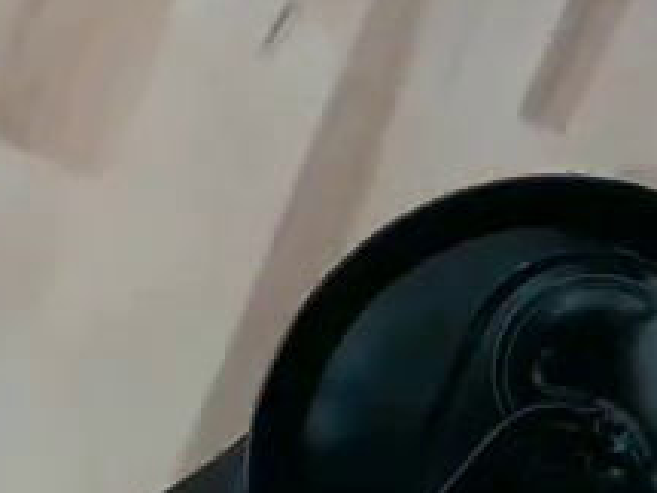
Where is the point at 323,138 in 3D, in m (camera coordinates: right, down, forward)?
(0.000, -0.027, 0.258)

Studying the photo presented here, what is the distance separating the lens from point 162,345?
0.867 ft

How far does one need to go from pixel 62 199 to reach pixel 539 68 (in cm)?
12.6

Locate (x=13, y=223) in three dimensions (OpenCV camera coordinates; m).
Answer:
(-0.079, -0.005, 0.266)

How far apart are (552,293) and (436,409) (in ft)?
0.05

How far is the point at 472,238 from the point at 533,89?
0.572 feet

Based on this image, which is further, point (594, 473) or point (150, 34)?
point (150, 34)

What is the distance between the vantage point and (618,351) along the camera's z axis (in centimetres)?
8.2

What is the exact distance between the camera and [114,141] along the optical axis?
0.26 m

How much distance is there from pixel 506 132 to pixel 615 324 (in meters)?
0.18

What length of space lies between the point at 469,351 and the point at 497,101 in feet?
0.58

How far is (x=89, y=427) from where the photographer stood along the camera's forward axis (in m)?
0.27

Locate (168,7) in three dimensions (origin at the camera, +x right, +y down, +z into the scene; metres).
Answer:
(-0.039, -0.059, 0.260)

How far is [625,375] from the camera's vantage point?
8.2cm

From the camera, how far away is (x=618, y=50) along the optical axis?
250 millimetres

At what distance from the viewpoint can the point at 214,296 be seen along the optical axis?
262 millimetres

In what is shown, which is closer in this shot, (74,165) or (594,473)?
(594,473)

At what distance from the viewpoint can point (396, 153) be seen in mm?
256

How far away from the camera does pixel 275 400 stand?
90 millimetres
